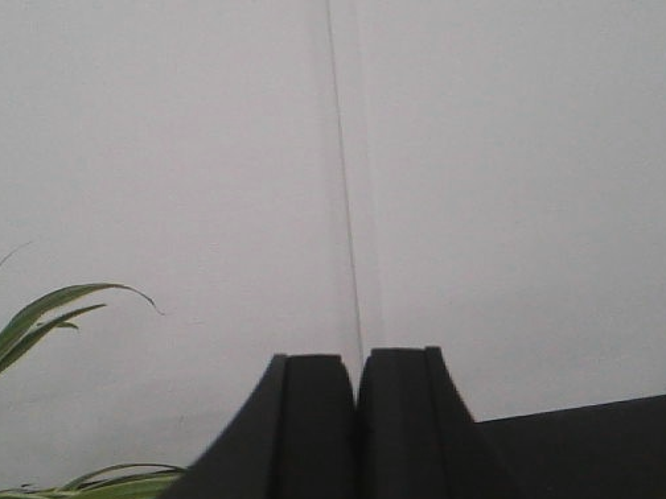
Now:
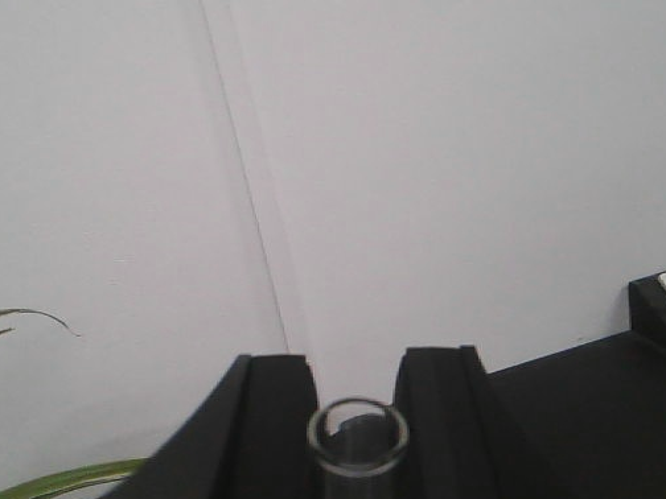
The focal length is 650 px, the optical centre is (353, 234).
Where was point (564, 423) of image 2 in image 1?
[646, 478]
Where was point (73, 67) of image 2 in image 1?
[192, 53]
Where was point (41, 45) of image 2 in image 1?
[164, 28]
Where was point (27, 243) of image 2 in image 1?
[127, 220]
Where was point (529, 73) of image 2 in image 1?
[655, 103]
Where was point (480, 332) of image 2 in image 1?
[558, 365]
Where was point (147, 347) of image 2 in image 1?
[226, 336]
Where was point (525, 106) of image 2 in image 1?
[646, 137]
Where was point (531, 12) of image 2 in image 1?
out of view
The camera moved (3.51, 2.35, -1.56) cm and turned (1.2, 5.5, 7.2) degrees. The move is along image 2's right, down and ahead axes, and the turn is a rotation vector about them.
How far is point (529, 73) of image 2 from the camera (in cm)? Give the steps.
In image 1: (655, 103)
Lens distortion: small
Corrected for the turn = (655, 103) rotated by (-1.2, -5.5, -7.2) degrees = (564, 90)
Shift in x = 564 - 529 = 35 px
Pixels from centre = 564 - 353 = 211 px
Depth = (focal length × move right - pixels from centre × move ahead) / shift = (650 × 3.51 - 211 × (-1.56)) / 35 = (2281.5 - (-329.16)) / 35 = 2610.66 / 35 = 74.6 cm
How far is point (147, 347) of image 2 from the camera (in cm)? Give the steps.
In image 1: (226, 336)
Lens distortion: small
Corrected for the turn = (226, 336) rotated by (-1.2, -5.5, -7.2) degrees = (175, 372)
Shift in x = 175 - 147 = 28 px
Pixels from centre = 175 - 353 = -178 px
Depth = (focal length × move right - pixels from centre × move ahead) / shift = (650 × 3.51 - (-178) × (-1.56)) / 28 = (2281.5 - 277.68) / 28 = 2003.82 / 28 = 71.6 cm
